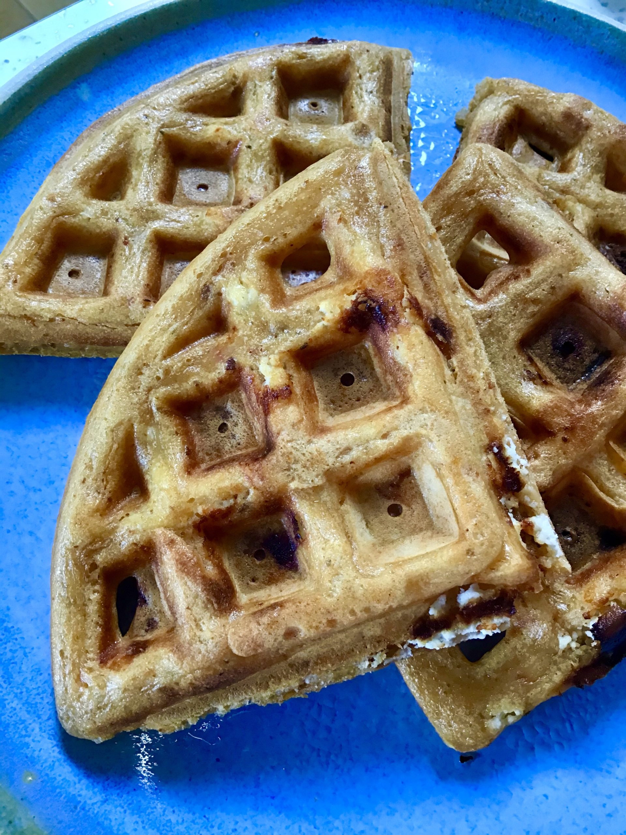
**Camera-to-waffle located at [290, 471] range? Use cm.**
15.9 centimetres.

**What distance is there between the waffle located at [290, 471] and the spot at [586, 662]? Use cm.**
7.0 centimetres.

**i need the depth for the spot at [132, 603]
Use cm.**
17.3 centimetres.

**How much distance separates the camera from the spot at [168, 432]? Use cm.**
16.9 centimetres.

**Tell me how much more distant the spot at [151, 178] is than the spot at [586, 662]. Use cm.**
4.0 centimetres.

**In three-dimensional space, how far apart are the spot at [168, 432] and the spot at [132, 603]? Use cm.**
3.5 centimetres.

